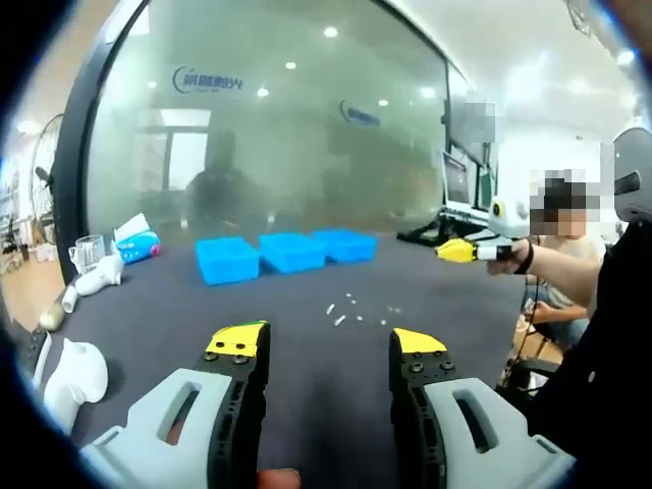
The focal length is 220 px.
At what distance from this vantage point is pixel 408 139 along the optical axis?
1.04 metres

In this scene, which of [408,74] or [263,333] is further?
[408,74]

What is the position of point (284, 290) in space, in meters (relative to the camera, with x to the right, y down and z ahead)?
(-0.085, 0.095, 0.370)

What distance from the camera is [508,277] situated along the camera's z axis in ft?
1.47

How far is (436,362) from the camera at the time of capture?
6.9 centimetres

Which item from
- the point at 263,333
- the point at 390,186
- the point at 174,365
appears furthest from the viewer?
the point at 390,186

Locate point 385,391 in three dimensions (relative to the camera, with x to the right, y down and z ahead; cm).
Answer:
(5.1, 14.7, 16.3)

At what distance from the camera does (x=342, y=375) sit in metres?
0.19

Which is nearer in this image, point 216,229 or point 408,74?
point 216,229

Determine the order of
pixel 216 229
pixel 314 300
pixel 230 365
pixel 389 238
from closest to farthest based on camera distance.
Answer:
pixel 230 365 < pixel 314 300 < pixel 216 229 < pixel 389 238

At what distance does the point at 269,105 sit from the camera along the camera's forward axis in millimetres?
605

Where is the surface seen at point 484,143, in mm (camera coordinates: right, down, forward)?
(922, -571, 979)

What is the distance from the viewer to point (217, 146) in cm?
54.6

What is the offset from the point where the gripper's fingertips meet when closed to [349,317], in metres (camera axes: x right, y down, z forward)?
(0.028, 0.066, 0.175)

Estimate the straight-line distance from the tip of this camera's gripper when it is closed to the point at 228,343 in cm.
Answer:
6.2

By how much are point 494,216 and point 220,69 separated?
0.83m

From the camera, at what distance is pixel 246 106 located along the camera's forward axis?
560 mm

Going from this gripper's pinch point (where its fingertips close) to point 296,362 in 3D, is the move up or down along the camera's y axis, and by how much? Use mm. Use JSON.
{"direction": "down", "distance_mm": 83}

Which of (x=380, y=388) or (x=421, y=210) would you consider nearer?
(x=380, y=388)

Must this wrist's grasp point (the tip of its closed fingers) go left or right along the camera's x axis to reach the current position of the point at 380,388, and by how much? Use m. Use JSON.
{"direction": "right", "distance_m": 0.049}

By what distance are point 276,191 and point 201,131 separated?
325 mm

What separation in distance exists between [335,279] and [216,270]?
0.24m

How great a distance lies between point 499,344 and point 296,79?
91.6cm

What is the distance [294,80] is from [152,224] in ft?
2.23

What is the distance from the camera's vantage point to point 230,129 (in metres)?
0.56

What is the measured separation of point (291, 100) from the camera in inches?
25.36

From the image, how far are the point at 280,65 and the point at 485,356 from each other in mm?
938
